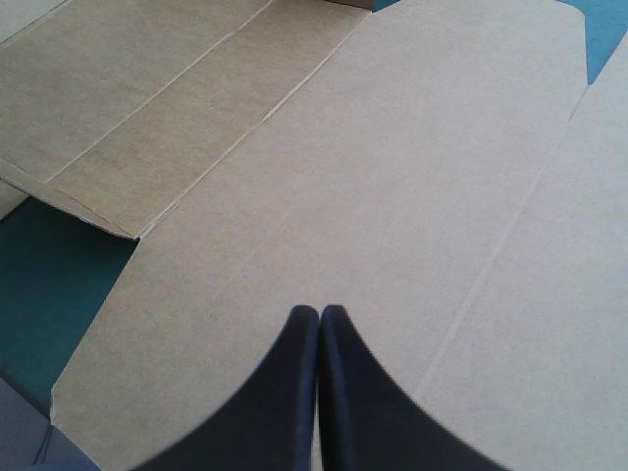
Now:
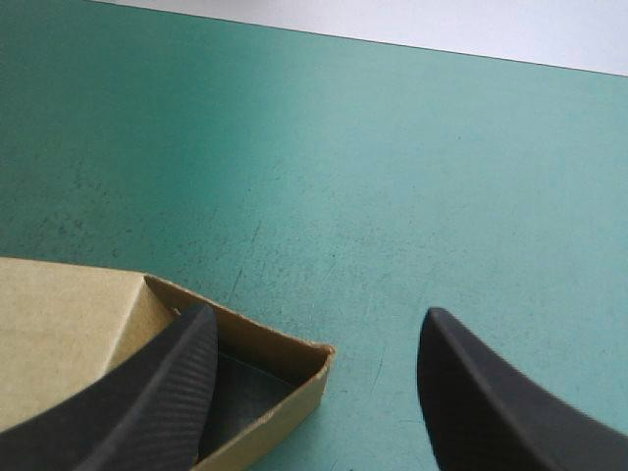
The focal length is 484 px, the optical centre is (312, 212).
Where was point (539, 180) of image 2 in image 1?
out of view
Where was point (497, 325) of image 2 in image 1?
out of view
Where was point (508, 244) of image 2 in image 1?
out of view
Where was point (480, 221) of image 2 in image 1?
out of view
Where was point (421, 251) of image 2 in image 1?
out of view
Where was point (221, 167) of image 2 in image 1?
out of view
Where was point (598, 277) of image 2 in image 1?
out of view
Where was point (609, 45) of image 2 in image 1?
out of view
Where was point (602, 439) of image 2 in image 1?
on the gripper
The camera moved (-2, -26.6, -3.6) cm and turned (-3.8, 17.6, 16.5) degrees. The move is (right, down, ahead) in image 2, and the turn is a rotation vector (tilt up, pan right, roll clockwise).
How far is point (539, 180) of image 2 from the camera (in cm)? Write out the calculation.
In image 1: out of view, so can't triangulate
Depth by eye ~ 51.3 cm
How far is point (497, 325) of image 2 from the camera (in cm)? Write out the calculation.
In image 1: out of view, so can't triangulate
Depth by eye ~ 43.2 cm
